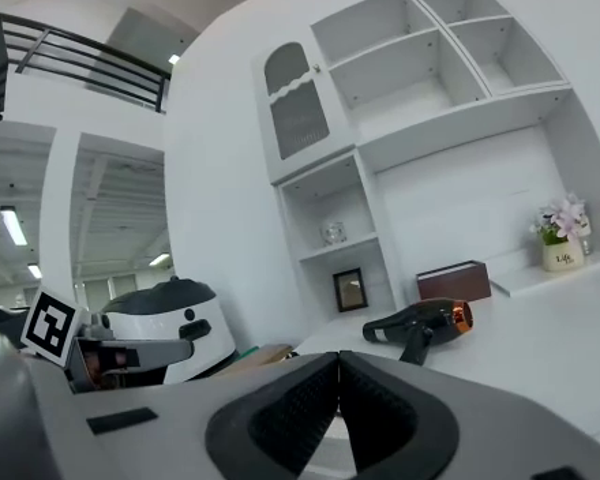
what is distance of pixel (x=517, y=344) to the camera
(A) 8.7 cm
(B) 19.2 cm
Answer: (B) 19.2 cm
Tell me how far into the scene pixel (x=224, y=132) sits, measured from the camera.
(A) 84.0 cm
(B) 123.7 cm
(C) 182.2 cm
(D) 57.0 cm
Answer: (B) 123.7 cm
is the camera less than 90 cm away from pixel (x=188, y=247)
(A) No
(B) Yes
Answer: (A) No
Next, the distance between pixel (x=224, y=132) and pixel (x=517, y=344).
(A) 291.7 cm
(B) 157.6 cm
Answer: (B) 157.6 cm
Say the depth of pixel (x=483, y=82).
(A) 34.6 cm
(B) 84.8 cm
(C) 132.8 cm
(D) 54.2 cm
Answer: (A) 34.6 cm
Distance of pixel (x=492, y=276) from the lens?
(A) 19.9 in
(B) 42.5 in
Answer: (A) 19.9 in
